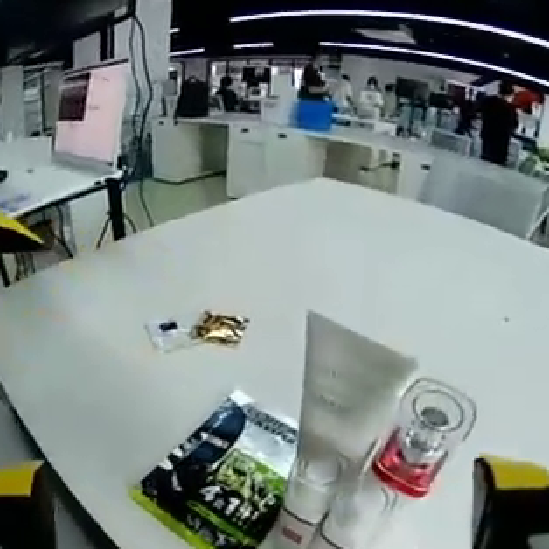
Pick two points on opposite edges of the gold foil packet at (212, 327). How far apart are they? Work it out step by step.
Actual size ≈ 6.5 cm
Endpoints: (195, 325), (243, 333)
Size in pixels = sqrt((243 - 195)^2 + (333 - 325)^2) = 49 px
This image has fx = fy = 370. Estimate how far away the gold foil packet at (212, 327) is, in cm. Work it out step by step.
Depth = focal length * actual size / size in pixels = 370 * 6.5 / 49 = 49.1 cm
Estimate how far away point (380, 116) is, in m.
4.251
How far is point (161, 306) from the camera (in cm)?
51.3
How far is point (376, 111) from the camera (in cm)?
426.6
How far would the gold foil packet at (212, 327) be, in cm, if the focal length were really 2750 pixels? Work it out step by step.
Depth = focal length * actual size / size in pixels = 2750 * 6.5 / 49 = 364.8 cm
